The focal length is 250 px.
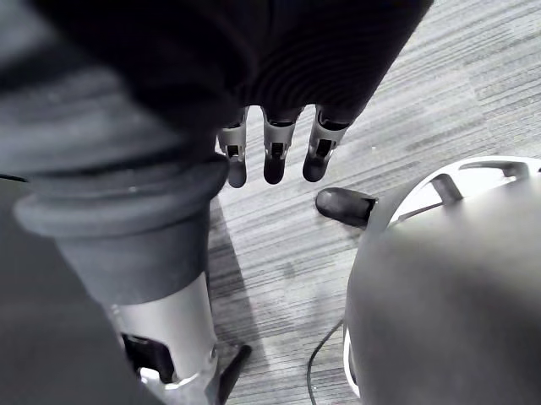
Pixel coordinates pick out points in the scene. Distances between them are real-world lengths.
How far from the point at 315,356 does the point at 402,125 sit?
1.649 feet

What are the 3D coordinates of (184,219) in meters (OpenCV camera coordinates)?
(-0.019, 0.001, 0.060)

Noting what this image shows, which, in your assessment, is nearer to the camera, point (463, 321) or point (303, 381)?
point (463, 321)

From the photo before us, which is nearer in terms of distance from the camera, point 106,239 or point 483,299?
point 106,239

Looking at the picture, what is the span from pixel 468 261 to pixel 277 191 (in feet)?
1.532

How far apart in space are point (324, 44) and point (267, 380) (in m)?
0.649

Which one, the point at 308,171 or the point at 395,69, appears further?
the point at 395,69

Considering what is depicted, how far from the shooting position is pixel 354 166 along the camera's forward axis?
529 millimetres

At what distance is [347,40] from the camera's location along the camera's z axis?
0.066 metres

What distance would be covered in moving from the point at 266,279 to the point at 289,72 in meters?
0.534

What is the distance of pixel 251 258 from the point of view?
1.917ft

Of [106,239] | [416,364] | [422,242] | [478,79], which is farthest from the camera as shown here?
[478,79]

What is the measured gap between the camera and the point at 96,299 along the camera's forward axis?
0.205ft

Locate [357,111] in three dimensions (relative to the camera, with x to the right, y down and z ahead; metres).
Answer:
(0.040, -0.043, 0.109)

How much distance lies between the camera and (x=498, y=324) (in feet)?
0.274

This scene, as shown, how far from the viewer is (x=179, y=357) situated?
6.8 cm

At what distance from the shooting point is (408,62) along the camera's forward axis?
508 mm

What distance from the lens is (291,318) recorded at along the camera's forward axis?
0.555 m

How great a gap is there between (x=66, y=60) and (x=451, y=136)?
0.599 meters

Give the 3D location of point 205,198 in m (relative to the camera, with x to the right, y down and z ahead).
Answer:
(-0.014, -0.004, 0.063)

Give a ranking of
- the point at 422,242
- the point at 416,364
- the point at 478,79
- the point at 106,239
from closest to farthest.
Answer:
the point at 106,239 < the point at 416,364 < the point at 422,242 < the point at 478,79

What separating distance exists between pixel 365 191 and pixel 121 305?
1.717 ft

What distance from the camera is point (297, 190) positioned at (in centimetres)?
56.2
